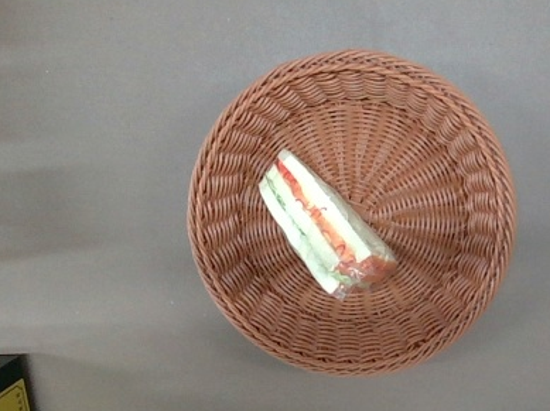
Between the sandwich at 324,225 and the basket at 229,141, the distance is 12.2 cm.
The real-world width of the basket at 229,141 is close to 28.8 cm.
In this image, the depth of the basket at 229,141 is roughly 48.6 cm.
